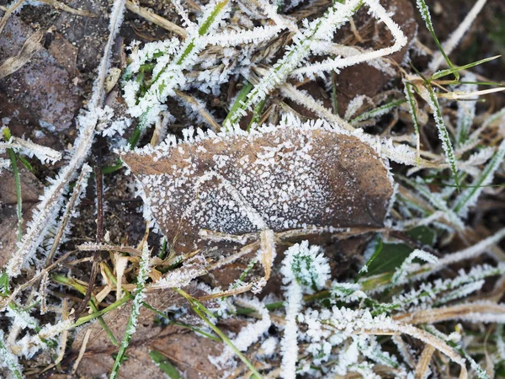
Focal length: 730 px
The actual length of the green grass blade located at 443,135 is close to 1.1 in.
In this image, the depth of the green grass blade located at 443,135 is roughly 7.2 in.
